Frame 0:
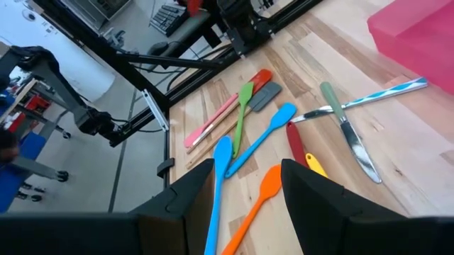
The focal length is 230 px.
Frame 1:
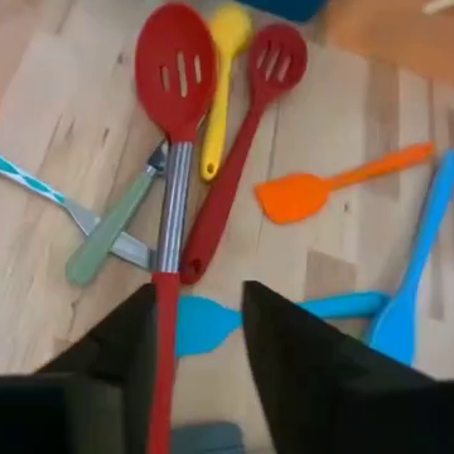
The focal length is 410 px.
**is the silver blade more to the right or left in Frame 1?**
left

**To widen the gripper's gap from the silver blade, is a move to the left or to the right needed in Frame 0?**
left

